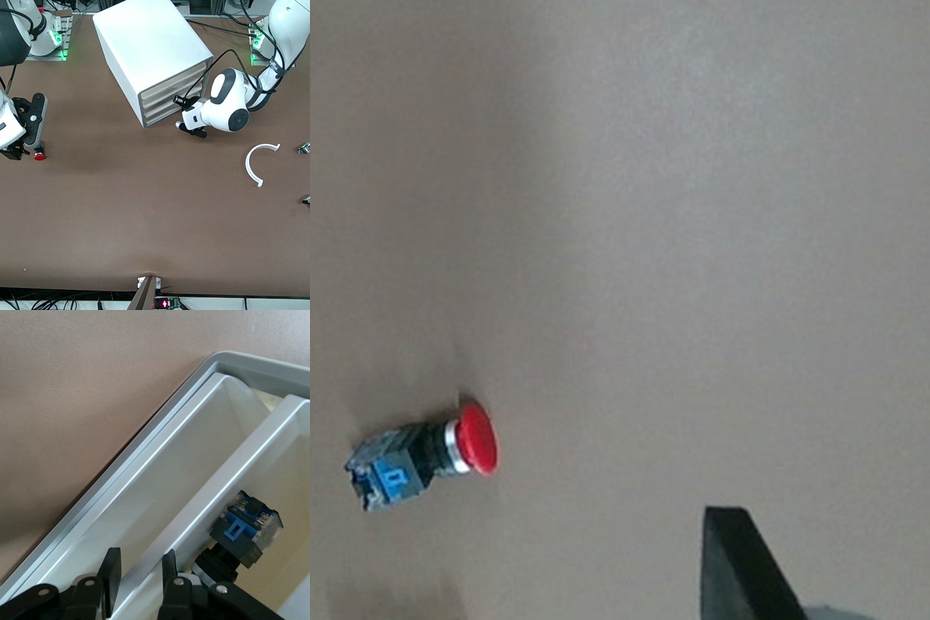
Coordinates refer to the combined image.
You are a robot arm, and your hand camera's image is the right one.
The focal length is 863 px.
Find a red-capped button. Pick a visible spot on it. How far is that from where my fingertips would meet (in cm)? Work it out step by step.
Where the fingertips would meet: pixel (458, 527), depth: about 16.4 cm
Red-capped button: pixel (435, 454), depth: about 47.0 cm
Ahead = object depth - fingertip depth = 47.0 - 16.4 = 30.6 cm
Right of the fingertips: about -3.3 cm
Down from the fingertips: about 7.2 cm
Total distance = sqrt(ahead^2 + right^2 + down^2) = sqrt(30.6^2 + (-3.3)^2 + 7.2^2) = 31.6 cm
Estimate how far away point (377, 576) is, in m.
0.518
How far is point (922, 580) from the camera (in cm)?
49.3
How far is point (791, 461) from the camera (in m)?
0.487
